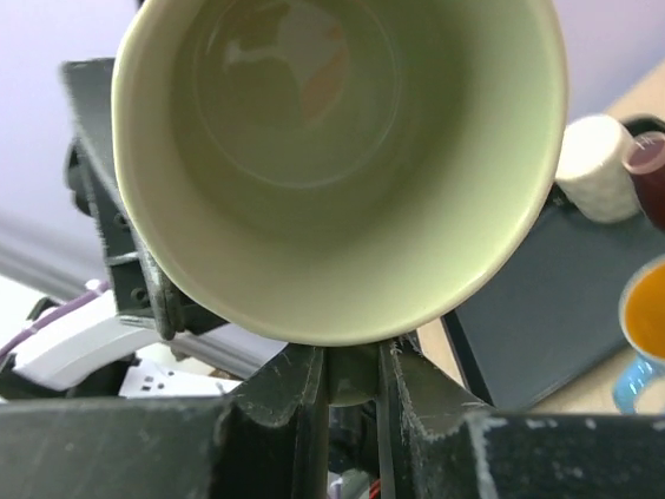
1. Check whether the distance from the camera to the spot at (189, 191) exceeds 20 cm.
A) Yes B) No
B
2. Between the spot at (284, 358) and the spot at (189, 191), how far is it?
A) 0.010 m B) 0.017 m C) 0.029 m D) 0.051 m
D
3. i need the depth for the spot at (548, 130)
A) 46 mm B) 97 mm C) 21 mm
B
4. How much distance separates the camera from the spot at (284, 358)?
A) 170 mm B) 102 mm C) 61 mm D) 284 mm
B
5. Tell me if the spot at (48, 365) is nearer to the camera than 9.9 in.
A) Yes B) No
B
